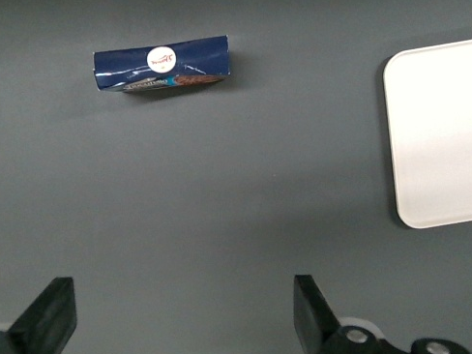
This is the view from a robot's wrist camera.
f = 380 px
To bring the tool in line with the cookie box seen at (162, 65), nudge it left.
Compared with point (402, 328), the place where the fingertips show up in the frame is higher.
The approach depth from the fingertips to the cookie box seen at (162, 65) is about 279 millimeters.
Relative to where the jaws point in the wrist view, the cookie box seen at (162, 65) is 109 millimeters up.
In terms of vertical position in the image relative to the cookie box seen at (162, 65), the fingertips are further down.
